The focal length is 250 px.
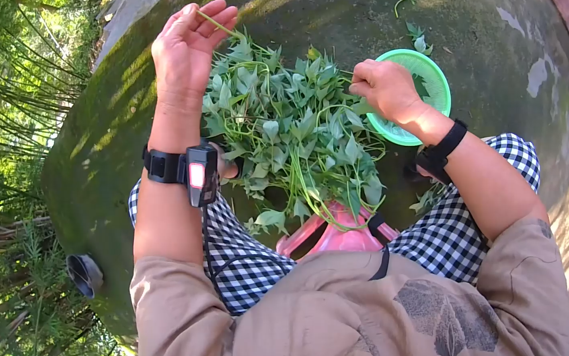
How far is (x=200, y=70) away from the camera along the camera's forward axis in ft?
0.883

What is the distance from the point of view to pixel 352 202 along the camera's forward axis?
1.866 feet

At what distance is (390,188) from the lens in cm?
75.3

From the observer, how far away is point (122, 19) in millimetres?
1348

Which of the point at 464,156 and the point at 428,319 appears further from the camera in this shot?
the point at 464,156

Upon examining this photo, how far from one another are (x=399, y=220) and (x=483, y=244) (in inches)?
20.12

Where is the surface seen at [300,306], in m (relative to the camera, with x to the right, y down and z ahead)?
(0.015, 0.135, 0.236)

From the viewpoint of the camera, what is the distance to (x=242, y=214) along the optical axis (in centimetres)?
87.2

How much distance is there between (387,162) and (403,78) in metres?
0.476

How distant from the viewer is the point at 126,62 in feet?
2.675

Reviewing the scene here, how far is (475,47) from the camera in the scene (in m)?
0.615

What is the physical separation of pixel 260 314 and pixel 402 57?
744 mm

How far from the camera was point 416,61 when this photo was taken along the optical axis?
0.631 meters

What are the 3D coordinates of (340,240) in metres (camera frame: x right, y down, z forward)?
(0.124, 0.140, 0.535)

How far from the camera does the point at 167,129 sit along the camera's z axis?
25.7 cm

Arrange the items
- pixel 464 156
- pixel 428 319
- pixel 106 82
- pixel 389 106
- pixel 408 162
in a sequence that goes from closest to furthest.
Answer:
pixel 428 319
pixel 464 156
pixel 389 106
pixel 408 162
pixel 106 82

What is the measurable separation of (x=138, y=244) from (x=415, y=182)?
0.760 m

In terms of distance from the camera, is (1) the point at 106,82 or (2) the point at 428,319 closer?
(2) the point at 428,319

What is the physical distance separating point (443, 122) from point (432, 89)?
19.34 inches

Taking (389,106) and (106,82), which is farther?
(106,82)

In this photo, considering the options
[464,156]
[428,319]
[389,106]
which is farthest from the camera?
[389,106]

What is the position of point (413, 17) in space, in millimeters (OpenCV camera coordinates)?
(446, -554, 643)

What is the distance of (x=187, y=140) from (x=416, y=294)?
0.311 meters
